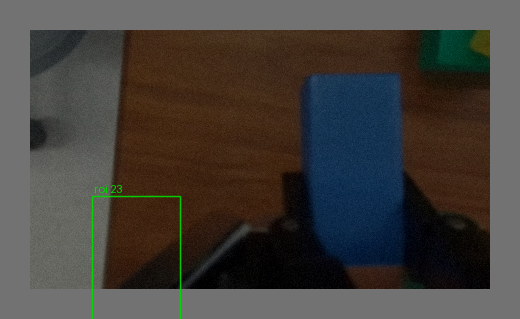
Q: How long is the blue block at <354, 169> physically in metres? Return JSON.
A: {"estimate_m": 0.063}
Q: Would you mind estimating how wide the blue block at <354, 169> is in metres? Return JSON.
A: {"estimate_m": 0.032}
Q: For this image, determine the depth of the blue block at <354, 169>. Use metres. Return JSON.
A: {"estimate_m": 0.154}
